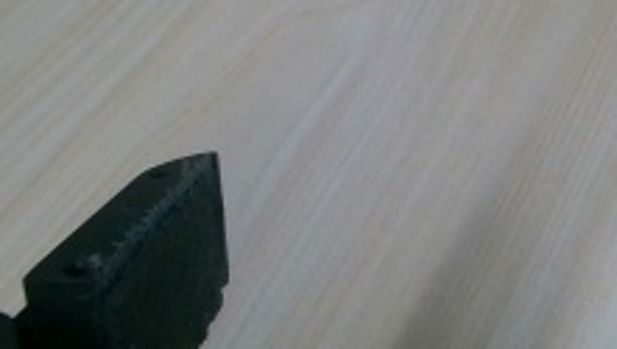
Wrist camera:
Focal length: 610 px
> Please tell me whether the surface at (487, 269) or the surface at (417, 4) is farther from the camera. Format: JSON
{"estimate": "surface at (417, 4)"}
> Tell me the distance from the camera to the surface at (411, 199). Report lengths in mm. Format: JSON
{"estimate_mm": 183}
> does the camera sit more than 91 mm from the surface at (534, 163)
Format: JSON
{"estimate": true}
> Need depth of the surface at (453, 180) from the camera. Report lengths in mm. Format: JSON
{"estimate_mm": 184}
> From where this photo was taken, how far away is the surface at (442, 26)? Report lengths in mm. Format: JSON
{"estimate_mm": 209}
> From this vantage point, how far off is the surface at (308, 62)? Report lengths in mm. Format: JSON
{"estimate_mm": 208}
